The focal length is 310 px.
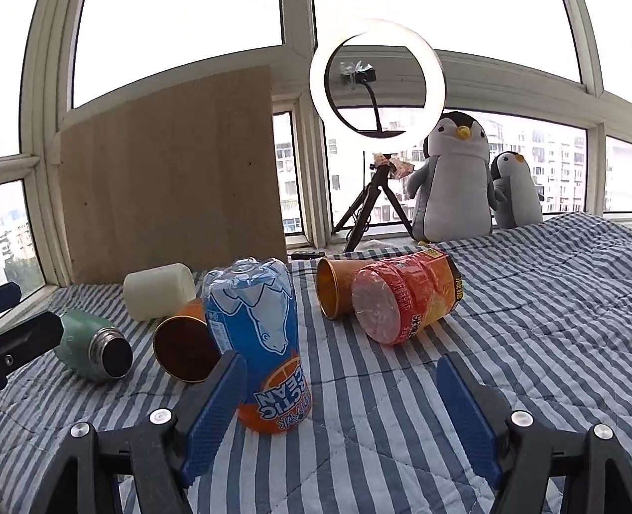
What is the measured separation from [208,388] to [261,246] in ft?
1.667

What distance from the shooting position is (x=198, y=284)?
1.660ft

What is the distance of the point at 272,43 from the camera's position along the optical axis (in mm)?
550

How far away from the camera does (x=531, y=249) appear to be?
48.0cm

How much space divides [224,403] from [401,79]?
651mm

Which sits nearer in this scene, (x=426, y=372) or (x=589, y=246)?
(x=426, y=372)

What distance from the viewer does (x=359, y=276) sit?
30.5 centimetres

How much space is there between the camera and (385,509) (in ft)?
0.434

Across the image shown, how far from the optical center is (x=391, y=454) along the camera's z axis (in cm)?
17.3

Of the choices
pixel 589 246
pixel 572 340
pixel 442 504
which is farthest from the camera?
pixel 589 246

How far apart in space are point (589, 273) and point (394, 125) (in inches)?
18.02

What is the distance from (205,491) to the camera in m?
0.153

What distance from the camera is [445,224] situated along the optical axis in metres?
0.580

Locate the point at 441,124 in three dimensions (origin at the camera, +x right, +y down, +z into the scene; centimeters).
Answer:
(25.6, -28.1, 56.0)

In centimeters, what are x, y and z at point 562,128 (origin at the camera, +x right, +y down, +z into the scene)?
(72.8, -40.6, 64.3)

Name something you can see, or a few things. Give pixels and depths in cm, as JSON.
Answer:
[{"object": "red cup", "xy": [404, 301], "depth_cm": 26.4}, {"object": "blue plastic cup", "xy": [259, 341], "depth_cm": 18.5}]

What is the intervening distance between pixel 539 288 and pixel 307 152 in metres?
0.494

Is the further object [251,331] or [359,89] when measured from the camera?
[359,89]
